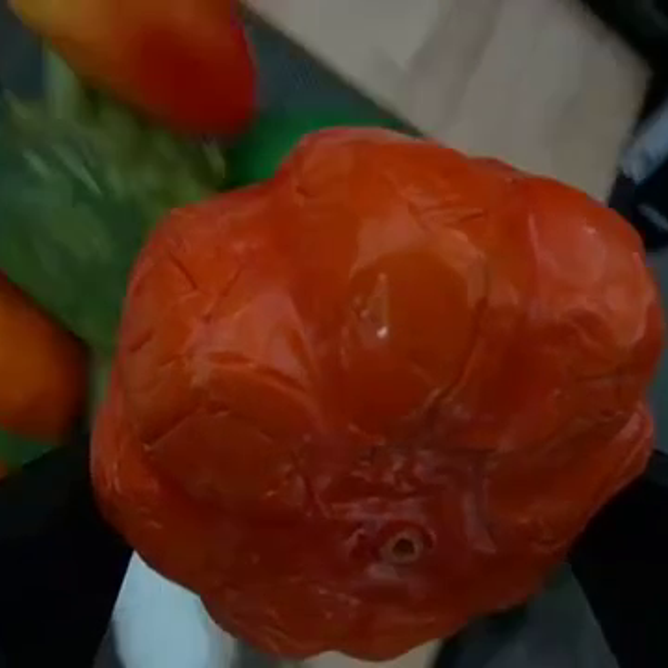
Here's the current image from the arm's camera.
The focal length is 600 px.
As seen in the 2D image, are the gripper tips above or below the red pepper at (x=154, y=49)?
Below
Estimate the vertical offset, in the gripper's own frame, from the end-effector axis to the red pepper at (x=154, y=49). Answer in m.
0.079m up
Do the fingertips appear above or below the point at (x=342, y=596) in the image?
Above
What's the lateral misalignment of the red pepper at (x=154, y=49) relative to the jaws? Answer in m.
0.059m left
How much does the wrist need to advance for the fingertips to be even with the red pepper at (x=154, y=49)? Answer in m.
About 0.131m
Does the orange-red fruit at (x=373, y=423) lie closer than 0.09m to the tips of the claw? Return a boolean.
True
